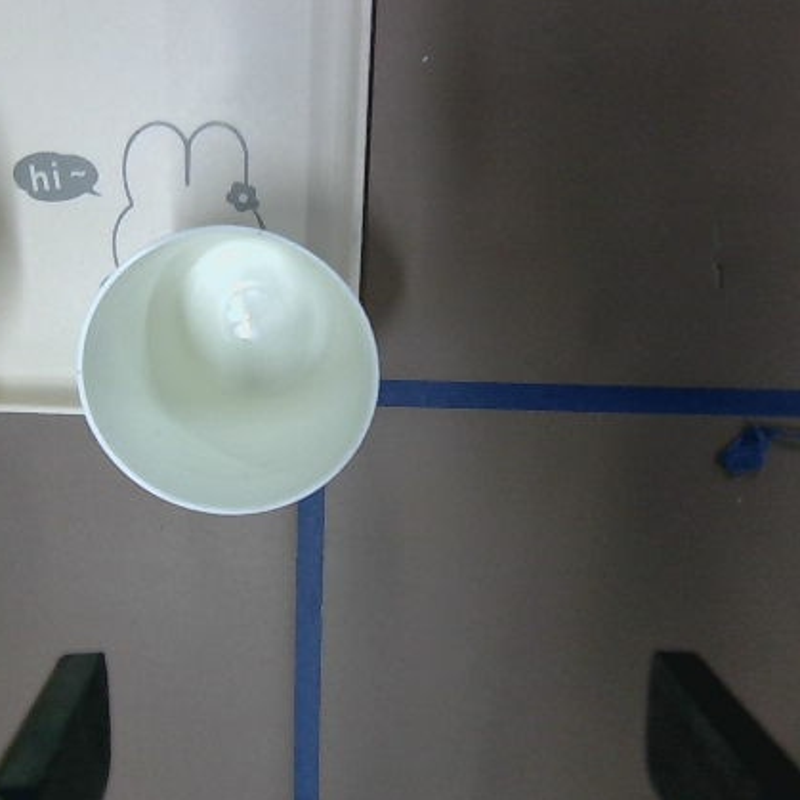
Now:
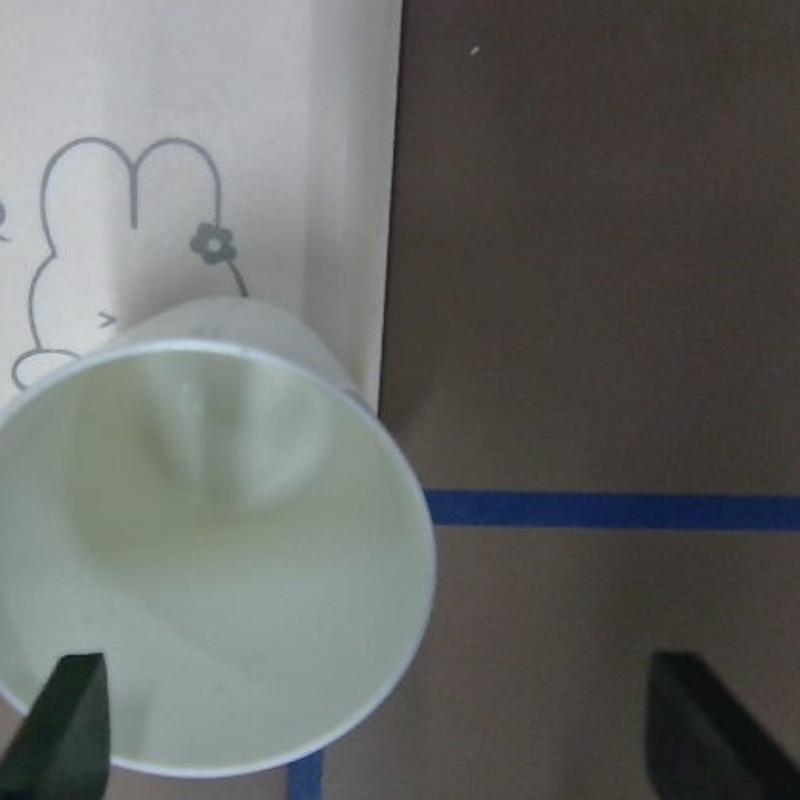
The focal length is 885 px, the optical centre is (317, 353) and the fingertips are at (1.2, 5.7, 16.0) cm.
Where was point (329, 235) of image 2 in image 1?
[323, 188]
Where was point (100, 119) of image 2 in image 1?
[165, 108]
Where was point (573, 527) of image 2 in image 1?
[506, 409]
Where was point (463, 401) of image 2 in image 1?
[421, 312]
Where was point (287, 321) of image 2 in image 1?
[294, 246]
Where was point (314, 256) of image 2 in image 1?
[313, 205]
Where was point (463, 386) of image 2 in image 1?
[420, 301]
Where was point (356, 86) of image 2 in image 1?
[341, 85]
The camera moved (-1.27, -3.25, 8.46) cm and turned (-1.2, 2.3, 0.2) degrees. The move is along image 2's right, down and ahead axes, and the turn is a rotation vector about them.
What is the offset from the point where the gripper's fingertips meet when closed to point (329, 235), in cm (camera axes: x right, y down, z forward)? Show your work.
Same point in image 1: (323, 188)
Lens distortion: small
Without the rotation = (323, 188) rotated by (1.2, -2.3, -0.2) degrees = (287, 169)
Shift in y = 169 − 235 = -66 px
Pixels from centre = 169 − 353 = -184 px
Depth = (focal length × move down − pixels from centre × move ahead) / shift = (885 × (-3.25) − (-184) × 8.46) / (-66) = (-2876.25 − (-1556.64)) / (-66) = -1319.61 / (-66) = 20.0 cm
Right of the camera = (x − centre x) × depth / focal length = (329 − 317) × 20.0 / 885 = 0.3 cm
Down from the camera = (y − centre y) × depth / focal length = (235 − 353) × 20.0 / 885 = -2.7 cm
From the fingertips = (right, down, depth) − fingertips = (0.3, -2.7, 20.0) − (1.2, 5.7, 16.0) = (-0.9, -8.4, 4.0) cm
Is that point where the fingertips would close? no
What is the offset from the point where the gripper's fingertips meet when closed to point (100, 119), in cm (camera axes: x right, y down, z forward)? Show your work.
Same point in image 1: (165, 108)
Lens distortion: small
Without the rotation = (165, 108) rotated by (1.2, -2.3, -0.2) degrees = (126, 87)
Shift in y = 87 − 119 = -32 px
Pixels from centre = 87 − 353 = -266 px
Depth = (focal length × move down − pixels from centre × move ahead) / shift = (885 × (-3.25) − (-266) × 8.46) / (-32) = (-2876.25 − (-2250.36)) / (-32) = -625.89 / (-32) = 19.6 cm
Right of the camera = (x − centre x) × depth / focal length = (100 − 317) × 19.6 / 885 = -4.8 cm
Down from the camera = (y − centre y) × depth / focal length = (119 − 353) × 19.6 / 885 = -5.2 cm
From the fingertips = (right, down, depth) − fingertips = (-4.8, -5.2, 19.6) − (1.2, 5.7, 16.0) = (-6.0, -10.9, 3.6) cm
Is that point where the fingertips would close? no
